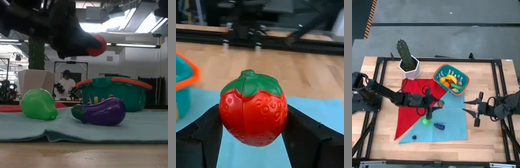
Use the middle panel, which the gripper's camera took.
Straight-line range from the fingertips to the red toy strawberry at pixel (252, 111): 1.2 in.
